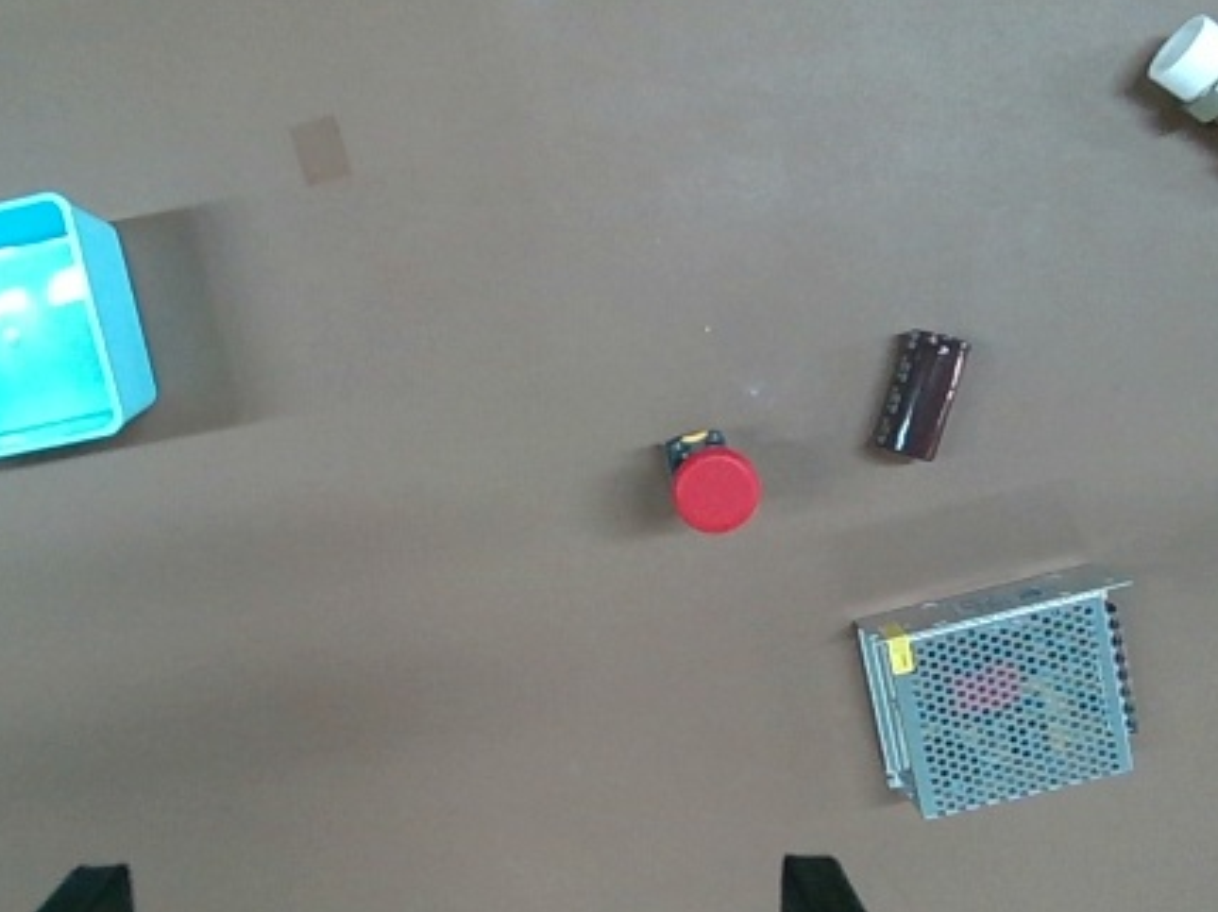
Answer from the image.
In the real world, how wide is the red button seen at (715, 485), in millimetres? The physical width of the red button seen at (715, 485) comes out to 39 millimetres.
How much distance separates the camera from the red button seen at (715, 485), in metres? The depth of the red button seen at (715, 485) is 0.487 metres.
